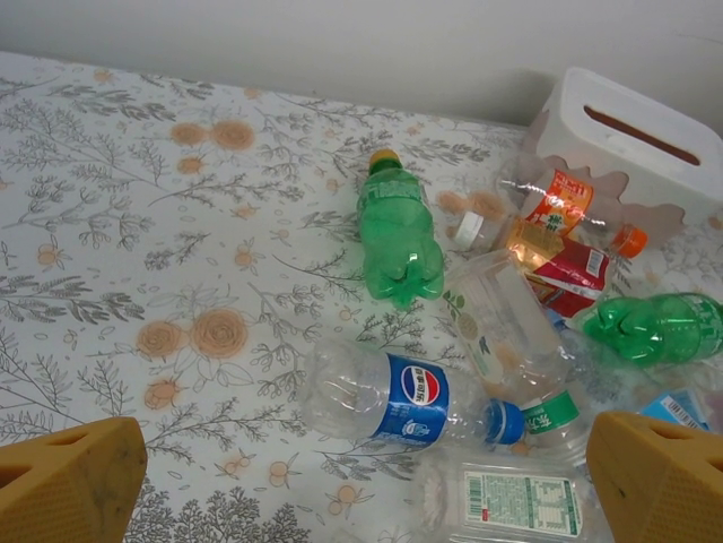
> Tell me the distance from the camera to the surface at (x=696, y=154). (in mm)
455 mm.
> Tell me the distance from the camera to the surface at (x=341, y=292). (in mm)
368 mm.
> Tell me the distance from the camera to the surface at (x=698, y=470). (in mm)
66 mm.
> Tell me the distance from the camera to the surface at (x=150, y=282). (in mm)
333 mm.
